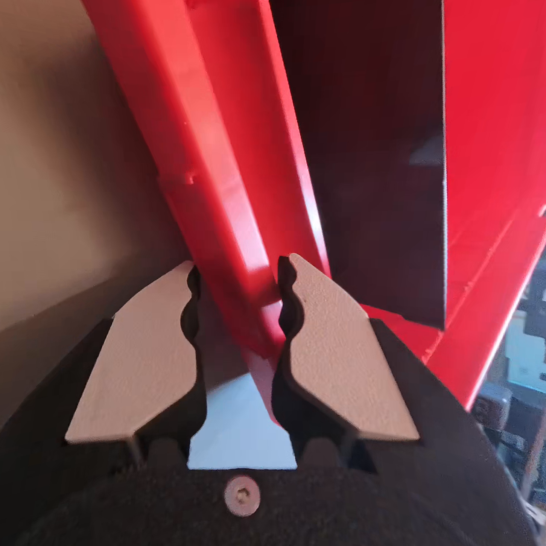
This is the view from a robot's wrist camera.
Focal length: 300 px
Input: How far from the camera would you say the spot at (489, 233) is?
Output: about 10.6 inches
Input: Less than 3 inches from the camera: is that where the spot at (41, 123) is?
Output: no
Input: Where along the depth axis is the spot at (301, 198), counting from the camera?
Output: about 7.0 inches
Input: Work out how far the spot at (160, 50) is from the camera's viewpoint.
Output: about 2.9 inches
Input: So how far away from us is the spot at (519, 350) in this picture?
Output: about 199.2 inches
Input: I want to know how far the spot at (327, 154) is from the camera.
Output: about 6.7 inches
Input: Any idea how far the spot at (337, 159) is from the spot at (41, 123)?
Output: about 5.3 inches
